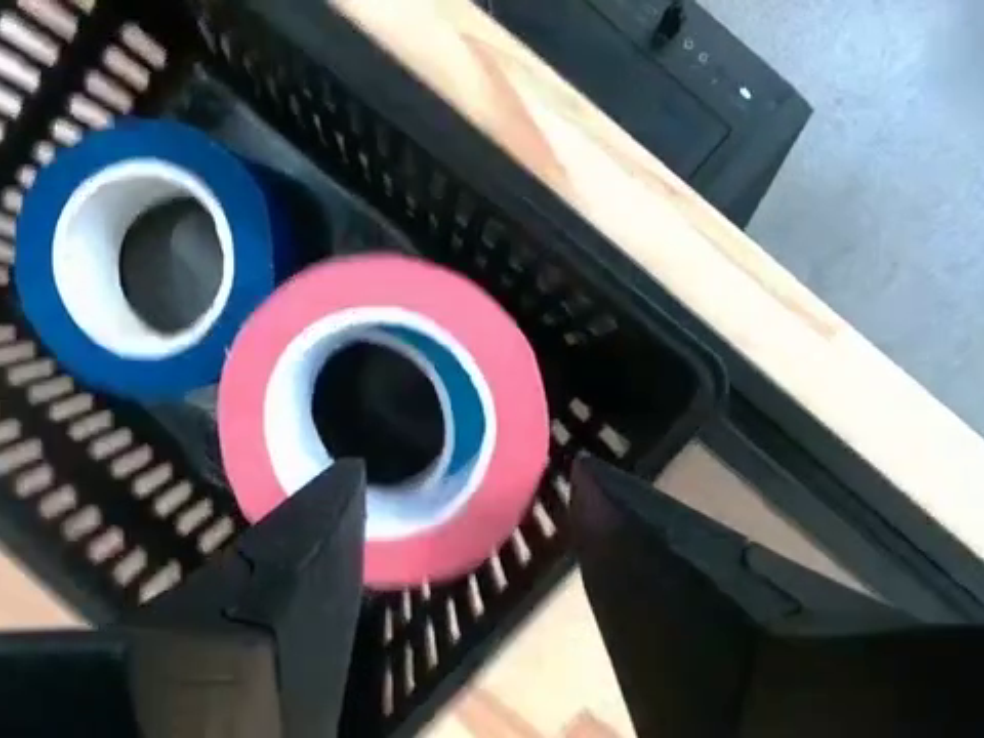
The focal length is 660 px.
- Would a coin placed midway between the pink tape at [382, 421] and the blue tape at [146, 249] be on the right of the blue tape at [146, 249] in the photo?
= yes
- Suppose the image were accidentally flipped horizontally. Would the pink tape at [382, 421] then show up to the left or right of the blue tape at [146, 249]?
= left
